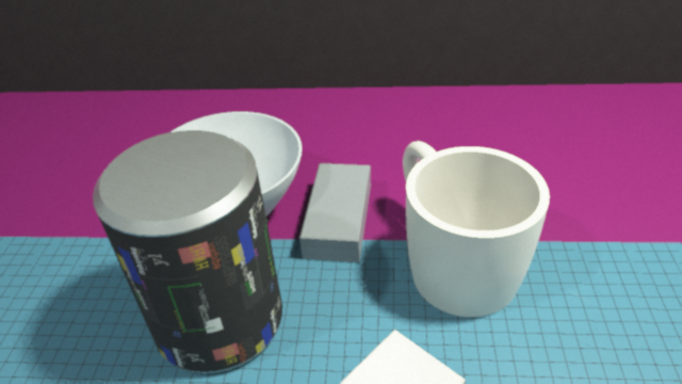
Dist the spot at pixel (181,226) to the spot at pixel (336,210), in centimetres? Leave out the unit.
14.6
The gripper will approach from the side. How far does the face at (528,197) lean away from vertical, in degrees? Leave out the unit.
1
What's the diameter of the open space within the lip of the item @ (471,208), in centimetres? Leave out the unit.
6.5
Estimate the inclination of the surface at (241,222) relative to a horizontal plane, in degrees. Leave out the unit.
90
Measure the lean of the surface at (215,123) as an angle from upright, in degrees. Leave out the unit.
17
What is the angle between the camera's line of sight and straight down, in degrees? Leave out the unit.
50
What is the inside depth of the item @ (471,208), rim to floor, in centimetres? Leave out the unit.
6.6
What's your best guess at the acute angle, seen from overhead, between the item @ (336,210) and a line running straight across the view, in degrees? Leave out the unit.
82
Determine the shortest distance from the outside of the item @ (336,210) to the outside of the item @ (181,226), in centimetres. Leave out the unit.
2.7
